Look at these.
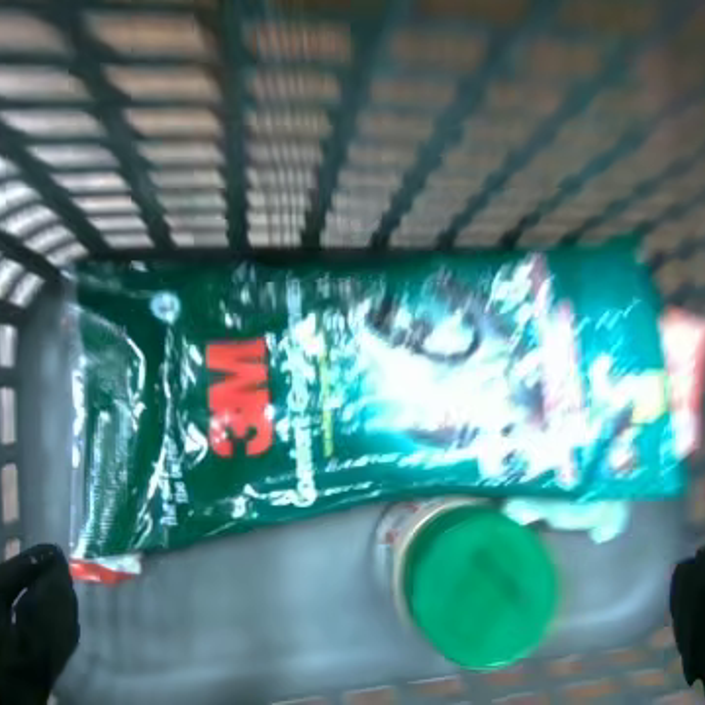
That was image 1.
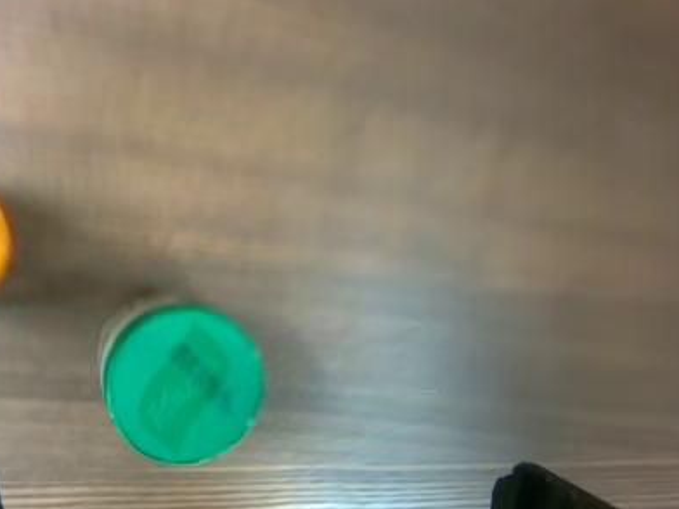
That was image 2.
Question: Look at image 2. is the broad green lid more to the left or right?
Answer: left

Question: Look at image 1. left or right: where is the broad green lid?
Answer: right

